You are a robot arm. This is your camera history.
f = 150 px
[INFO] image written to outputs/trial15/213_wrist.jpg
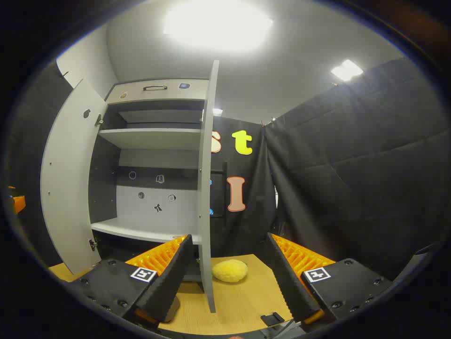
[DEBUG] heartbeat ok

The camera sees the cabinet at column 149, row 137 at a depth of 0.59 m.
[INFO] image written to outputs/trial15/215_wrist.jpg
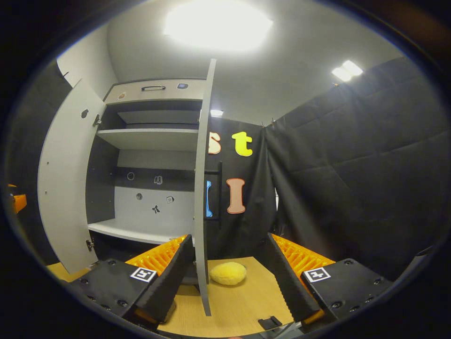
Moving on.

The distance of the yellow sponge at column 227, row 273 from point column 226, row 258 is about 0.49 m.
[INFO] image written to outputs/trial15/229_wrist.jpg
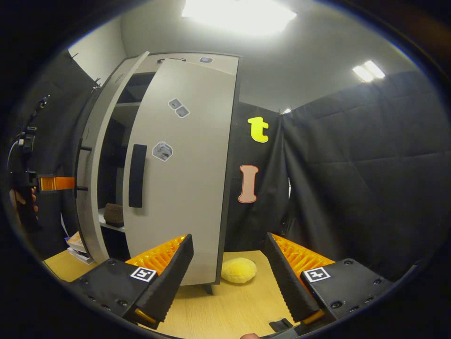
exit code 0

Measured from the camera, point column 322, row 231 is 0.69 m away.
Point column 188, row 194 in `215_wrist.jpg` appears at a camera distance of 0.74 m.
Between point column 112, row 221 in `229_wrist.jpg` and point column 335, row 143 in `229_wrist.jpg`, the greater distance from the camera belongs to point column 335, row 143 in `229_wrist.jpg`.
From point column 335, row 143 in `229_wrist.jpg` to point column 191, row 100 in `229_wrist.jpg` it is 0.84 m.
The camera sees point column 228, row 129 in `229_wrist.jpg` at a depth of 0.36 m.
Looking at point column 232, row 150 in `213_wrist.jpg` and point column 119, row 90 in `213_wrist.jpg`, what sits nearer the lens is point column 119, row 90 in `213_wrist.jpg`.
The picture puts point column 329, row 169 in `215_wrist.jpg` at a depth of 0.70 m.
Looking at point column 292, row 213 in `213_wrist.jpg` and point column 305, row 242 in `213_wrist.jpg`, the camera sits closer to point column 305, row 242 in `213_wrist.jpg`.
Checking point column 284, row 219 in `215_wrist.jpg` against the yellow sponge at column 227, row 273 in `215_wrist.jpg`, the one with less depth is the yellow sponge at column 227, row 273 in `215_wrist.jpg`.
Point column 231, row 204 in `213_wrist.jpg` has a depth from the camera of 1.11 m.
